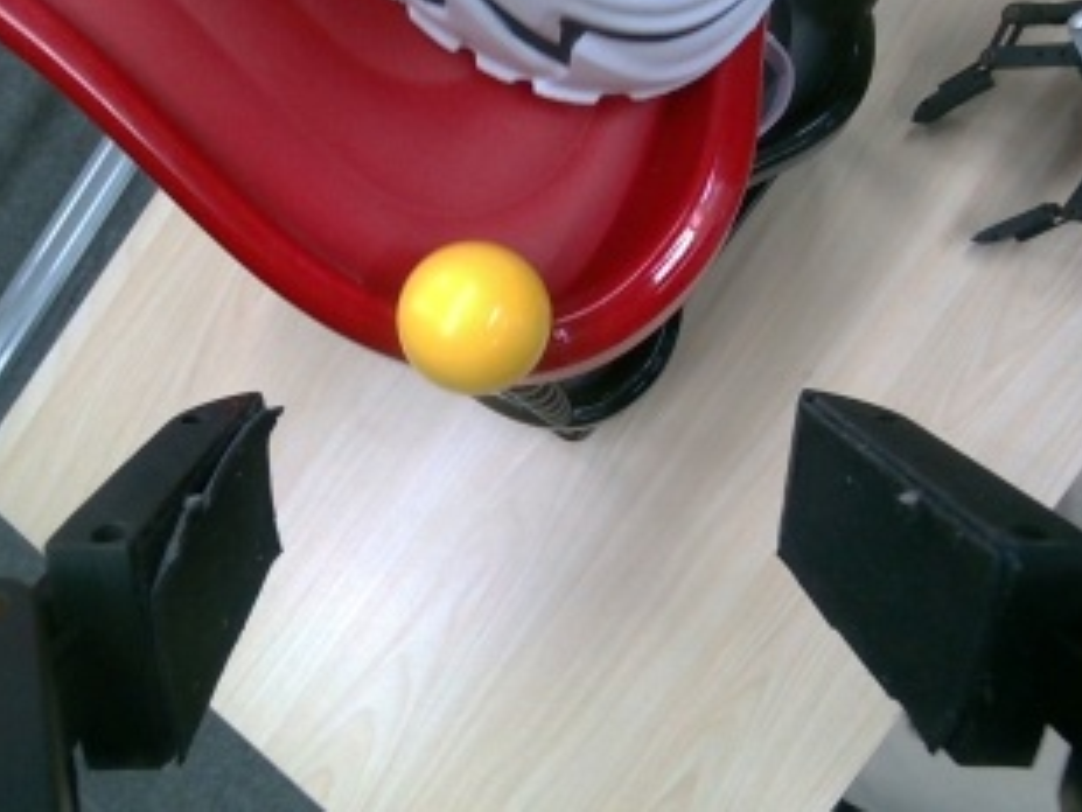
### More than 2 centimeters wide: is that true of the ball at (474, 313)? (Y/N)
Y

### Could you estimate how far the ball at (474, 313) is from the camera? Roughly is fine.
around 15 centimeters

